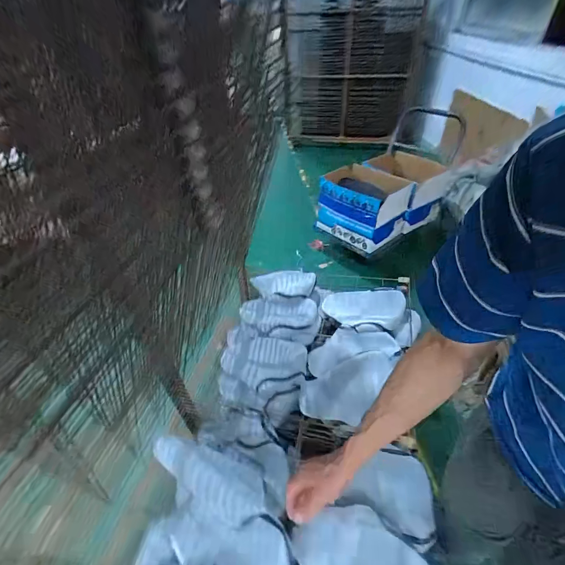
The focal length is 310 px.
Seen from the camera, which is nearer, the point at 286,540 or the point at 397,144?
the point at 286,540

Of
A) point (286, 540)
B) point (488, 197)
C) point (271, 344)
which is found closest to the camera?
point (488, 197)

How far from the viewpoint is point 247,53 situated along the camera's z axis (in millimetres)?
674

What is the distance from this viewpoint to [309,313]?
1073mm

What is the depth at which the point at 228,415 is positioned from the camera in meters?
0.959

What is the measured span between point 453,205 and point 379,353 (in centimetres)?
152.8

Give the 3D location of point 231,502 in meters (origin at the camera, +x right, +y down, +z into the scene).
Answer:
(-0.117, 0.501, 0.704)

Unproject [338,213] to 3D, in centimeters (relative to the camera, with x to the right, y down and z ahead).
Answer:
(32.9, -40.7, 182.8)

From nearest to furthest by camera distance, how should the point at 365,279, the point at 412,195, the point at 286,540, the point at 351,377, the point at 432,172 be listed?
the point at 286,540
the point at 351,377
the point at 365,279
the point at 412,195
the point at 432,172

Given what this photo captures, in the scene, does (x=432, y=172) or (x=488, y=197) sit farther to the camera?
(x=432, y=172)

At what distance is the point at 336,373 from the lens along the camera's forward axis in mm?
896

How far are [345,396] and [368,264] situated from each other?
1263 millimetres

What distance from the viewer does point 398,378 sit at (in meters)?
0.447

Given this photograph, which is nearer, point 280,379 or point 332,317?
point 280,379

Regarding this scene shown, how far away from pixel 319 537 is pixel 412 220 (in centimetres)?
169.6

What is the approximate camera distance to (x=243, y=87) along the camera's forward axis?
78.5 centimetres

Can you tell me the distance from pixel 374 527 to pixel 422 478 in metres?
0.167

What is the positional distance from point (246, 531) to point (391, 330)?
670 mm

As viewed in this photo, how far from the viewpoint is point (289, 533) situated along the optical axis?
2.166 ft

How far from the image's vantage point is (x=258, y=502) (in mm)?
693

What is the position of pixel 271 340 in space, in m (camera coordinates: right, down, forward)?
(-0.036, 0.195, 1.034)

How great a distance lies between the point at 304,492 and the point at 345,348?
0.534 meters

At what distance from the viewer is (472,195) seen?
82.66 inches
